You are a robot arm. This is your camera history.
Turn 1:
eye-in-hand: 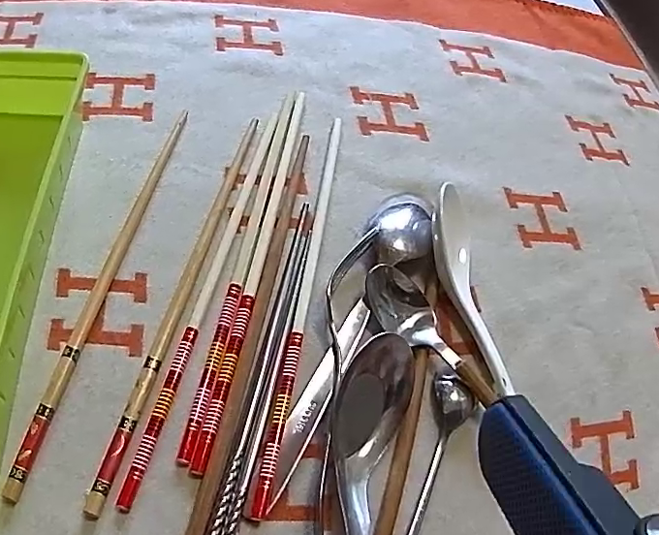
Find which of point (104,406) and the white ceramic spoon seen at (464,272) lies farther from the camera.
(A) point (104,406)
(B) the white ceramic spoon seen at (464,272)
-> B
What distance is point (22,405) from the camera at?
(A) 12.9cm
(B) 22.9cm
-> B
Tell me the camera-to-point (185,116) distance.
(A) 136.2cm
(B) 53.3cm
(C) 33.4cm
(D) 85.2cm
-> C
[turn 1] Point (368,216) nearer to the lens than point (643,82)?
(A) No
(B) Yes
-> B
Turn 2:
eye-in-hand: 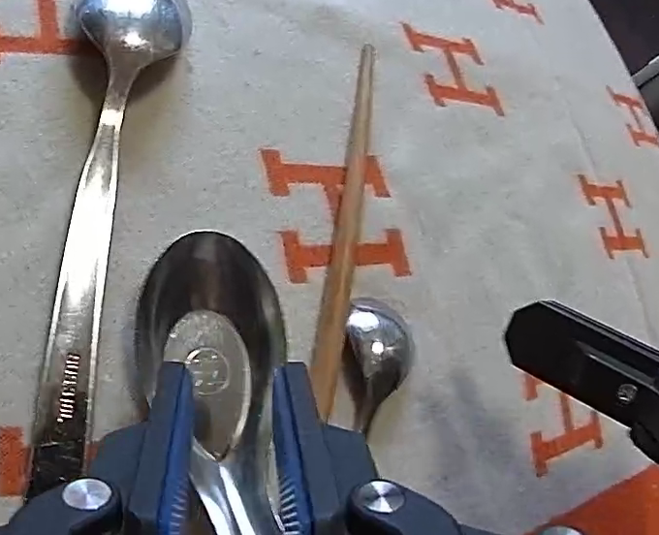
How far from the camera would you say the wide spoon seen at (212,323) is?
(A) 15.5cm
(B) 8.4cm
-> A
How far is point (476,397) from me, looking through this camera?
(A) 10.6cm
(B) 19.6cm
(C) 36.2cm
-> B
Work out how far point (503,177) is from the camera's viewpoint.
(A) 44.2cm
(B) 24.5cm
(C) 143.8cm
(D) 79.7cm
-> B
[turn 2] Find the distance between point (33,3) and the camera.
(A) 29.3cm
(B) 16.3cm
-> B
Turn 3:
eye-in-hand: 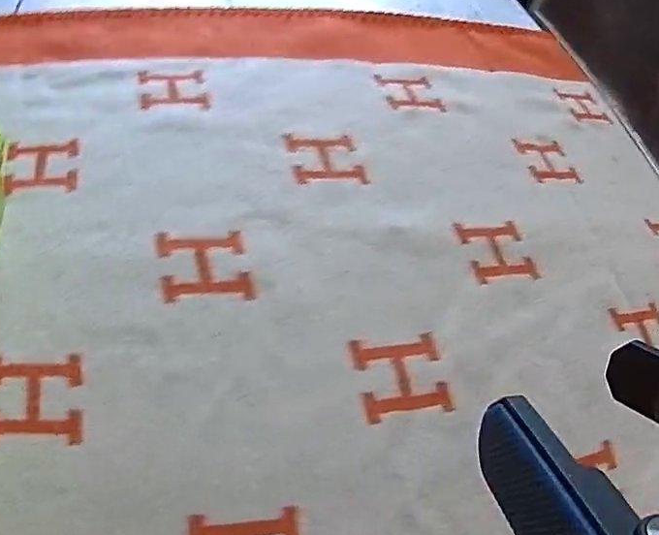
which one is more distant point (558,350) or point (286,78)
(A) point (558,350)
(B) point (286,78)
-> B
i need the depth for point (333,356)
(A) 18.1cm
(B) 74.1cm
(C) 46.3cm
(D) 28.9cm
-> D
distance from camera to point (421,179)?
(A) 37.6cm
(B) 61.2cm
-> A
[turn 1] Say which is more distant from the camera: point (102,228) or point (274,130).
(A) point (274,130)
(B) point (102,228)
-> A
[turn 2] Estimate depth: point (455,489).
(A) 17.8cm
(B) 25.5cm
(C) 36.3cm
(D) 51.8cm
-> A
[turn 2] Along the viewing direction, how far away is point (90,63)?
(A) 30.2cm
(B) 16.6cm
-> B
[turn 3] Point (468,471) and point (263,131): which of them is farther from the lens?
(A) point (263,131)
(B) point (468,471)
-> A
